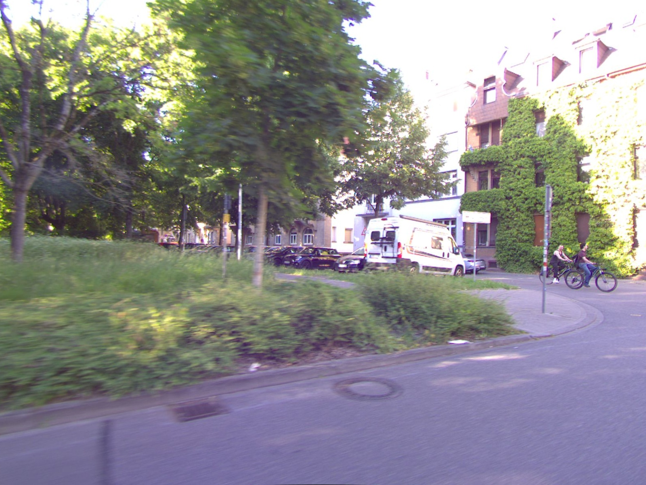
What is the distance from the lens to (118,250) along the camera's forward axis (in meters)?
13.7

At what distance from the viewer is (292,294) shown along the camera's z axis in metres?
5.46

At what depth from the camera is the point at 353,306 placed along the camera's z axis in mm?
5567

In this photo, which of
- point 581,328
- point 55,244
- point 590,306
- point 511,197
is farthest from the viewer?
point 511,197

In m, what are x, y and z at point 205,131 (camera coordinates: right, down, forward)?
(-1.34, -1.22, 4.52)

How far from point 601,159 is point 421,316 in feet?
74.8

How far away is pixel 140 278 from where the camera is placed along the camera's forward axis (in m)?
9.34

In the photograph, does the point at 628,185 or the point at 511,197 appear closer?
the point at 628,185

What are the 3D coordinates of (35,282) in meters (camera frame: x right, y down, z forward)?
(-6.11, 0.81, 8.41)

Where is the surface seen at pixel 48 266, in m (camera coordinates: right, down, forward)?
(-6.52, 0.54, 9.39)

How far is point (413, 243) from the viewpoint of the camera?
16.6 meters

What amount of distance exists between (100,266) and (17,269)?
1714 mm

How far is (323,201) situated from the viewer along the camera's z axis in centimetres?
2517

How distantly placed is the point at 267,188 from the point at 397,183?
58.0ft

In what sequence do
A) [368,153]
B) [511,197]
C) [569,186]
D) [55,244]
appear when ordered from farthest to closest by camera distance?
1. [511,197]
2. [569,186]
3. [55,244]
4. [368,153]

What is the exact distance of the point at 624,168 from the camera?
73.4 feet

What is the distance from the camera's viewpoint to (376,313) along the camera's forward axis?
277 inches

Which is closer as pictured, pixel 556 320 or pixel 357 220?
pixel 556 320

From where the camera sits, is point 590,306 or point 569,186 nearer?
point 590,306

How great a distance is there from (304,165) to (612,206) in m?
24.0

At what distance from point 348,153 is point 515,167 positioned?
81.5ft

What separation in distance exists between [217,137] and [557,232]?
25.6 m

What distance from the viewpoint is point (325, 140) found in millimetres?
4842
